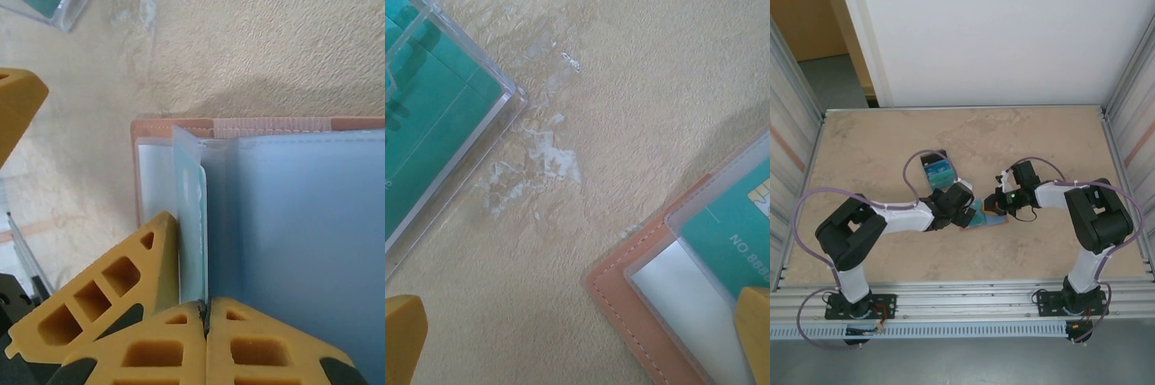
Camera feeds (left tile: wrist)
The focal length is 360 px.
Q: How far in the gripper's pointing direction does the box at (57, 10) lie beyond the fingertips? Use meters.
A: 0.138 m or so.
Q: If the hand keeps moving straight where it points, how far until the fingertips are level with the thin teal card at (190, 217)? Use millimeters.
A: Something like 29 mm.
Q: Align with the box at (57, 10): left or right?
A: Hmm, left.
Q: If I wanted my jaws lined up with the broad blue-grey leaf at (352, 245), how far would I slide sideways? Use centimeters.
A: Looks like 3.4 cm to the right.
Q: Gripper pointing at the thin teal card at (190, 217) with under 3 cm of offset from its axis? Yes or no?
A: yes
